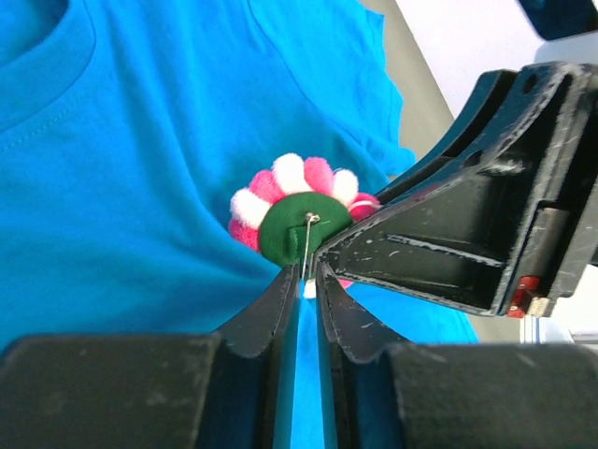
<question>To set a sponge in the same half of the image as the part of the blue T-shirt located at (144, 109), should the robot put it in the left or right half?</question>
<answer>left</answer>
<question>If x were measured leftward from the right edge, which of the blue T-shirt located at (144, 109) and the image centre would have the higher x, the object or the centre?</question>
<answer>the object</answer>
